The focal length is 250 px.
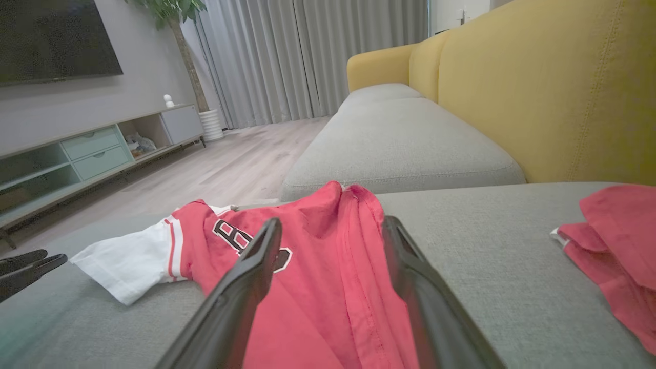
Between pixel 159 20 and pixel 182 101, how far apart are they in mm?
853

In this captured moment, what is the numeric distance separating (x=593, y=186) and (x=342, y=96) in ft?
11.235

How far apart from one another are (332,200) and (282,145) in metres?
2.179

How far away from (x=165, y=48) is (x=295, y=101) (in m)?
1.632

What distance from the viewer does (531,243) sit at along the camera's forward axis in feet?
0.786

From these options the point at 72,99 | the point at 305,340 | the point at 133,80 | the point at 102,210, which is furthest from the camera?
the point at 133,80

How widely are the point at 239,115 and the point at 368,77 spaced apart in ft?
7.079

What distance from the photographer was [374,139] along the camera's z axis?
0.703 metres

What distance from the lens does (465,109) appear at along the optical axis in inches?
36.57

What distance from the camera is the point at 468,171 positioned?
1.697ft

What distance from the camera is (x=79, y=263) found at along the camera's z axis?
0.276 metres

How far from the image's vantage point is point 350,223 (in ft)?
0.988

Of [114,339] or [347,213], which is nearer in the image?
[114,339]

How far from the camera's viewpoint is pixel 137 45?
248.9cm

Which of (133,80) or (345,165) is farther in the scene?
(133,80)

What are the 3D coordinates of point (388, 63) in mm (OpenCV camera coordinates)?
(575, -1364, 2414)

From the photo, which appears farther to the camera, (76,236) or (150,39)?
(150,39)

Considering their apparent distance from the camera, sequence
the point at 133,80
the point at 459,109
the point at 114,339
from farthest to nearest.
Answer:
the point at 133,80 → the point at 459,109 → the point at 114,339

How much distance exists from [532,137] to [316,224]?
523 mm

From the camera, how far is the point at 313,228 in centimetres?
28.7

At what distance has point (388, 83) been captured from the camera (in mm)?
2491

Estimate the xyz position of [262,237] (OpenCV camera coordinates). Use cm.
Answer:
(-2.6, 1.3, 9.9)

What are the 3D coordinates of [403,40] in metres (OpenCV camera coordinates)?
(0.907, -1.997, 3.032)
